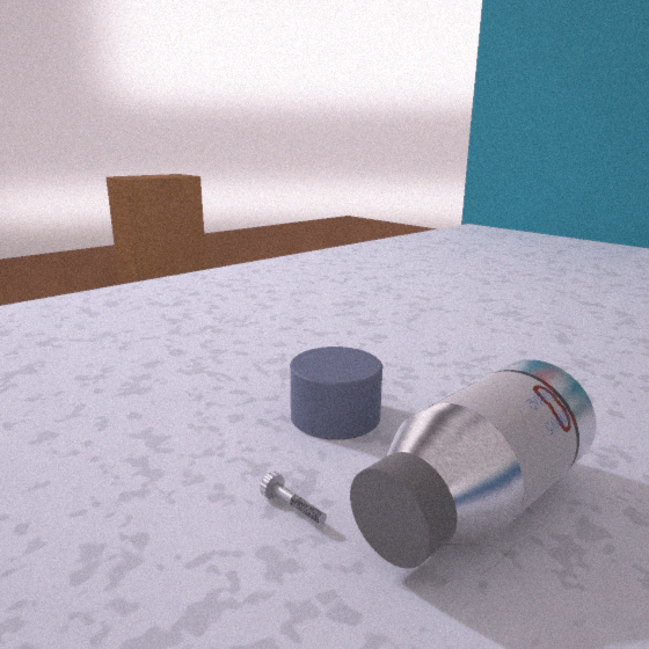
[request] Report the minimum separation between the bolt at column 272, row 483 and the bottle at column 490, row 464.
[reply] 1.6 cm
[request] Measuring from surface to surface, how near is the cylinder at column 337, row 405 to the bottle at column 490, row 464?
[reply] 3.7 cm
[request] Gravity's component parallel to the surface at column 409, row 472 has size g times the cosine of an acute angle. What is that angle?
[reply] 79 deg
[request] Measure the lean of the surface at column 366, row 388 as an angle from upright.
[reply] 0 deg
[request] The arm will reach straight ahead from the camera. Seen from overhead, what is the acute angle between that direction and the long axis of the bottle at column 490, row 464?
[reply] 47 deg
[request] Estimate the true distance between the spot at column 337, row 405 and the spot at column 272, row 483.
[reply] 4.8 cm
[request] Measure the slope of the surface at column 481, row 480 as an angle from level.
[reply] 61 deg
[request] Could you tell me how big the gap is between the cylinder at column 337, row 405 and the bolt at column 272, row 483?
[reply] 3.8 cm
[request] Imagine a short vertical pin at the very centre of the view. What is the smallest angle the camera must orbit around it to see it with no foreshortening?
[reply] 19 deg
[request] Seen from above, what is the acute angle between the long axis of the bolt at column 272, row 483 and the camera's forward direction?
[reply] 45 deg
